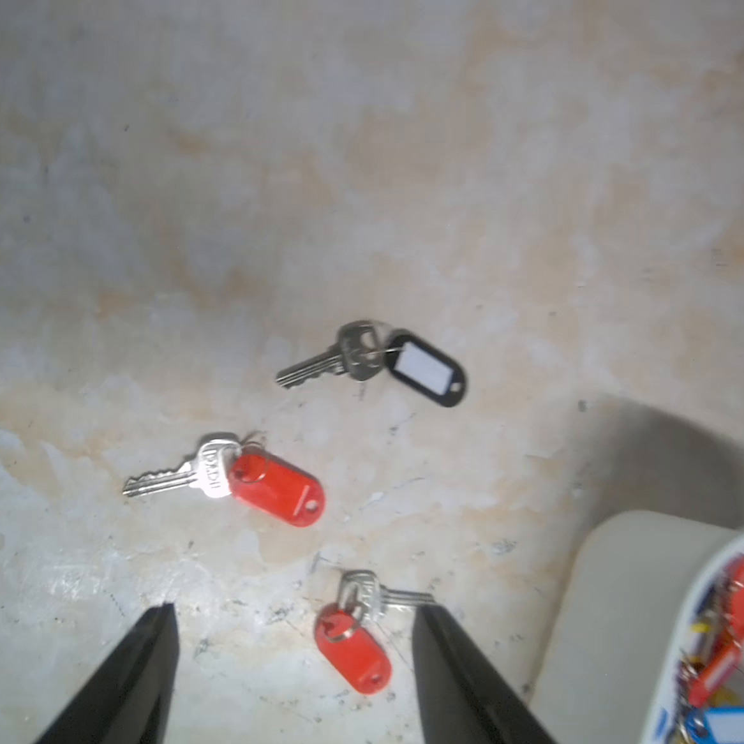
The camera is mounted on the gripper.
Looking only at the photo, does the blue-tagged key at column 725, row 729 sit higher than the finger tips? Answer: no
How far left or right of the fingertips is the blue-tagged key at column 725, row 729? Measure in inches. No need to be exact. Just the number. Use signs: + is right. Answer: 10
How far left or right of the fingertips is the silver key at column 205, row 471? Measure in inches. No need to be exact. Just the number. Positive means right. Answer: -2
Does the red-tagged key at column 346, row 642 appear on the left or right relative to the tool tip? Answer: right
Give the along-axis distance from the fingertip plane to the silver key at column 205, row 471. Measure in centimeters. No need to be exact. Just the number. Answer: 9
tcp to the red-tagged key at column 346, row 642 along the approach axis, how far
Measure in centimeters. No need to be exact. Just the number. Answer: 7
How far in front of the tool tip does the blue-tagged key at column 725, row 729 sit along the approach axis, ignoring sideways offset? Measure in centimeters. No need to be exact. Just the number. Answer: 8
